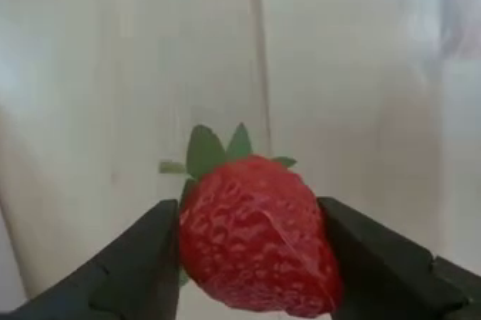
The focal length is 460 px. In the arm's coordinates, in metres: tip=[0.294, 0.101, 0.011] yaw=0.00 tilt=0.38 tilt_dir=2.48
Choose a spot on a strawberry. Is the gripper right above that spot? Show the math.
Strawberry: pixel (255, 235)
Spot straight below the gripper: (249, 215)
Offset right in the picture: about 0.006 m
Offset up in the picture: about 0.003 m
Picture right, in the arm's axes = (cos(yaw), sin(yaw)) = (cos(0.00), sin(0.00)) = (1.000, 0.000)
Picture up, in the arm's axes = (-sin(yaw), cos(yaw)) = (0.000, 1.000)
Move = offset right * picture right + offset up * picture up = 0.006 * (1.000, 0.000) + 0.003 * (0.000, 1.000) = (0.006, 0.003) m
New position = tip + move = (0.294, 0.101) + (0.006, 0.003) = (0.300, 0.104) m
Length of the move = sqrt(0.006^2 + 0.003^2) = 0.007 m
Lined up (within 0.02 m)? 0.007 < 0.02, so yes
